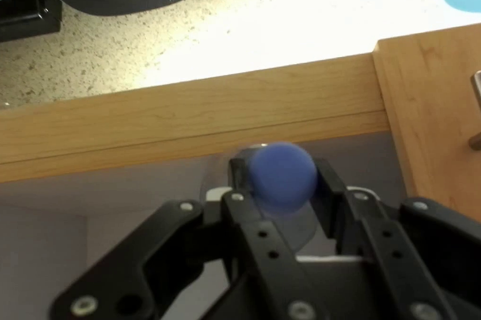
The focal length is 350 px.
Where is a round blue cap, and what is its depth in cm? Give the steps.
Position in the image: (282, 165)
Opposite edges: (274, 143), (294, 211)
Span in the image = √((294 - 274)² + (211 - 143)²) = 71 px
Real span ≈ 3.2 cm
Distance = focal length · real span / span in the image = 350 · 3.2 / 71 = 15.8 cm
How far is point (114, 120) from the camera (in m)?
0.296
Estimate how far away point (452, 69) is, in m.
0.245
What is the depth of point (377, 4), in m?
0.598
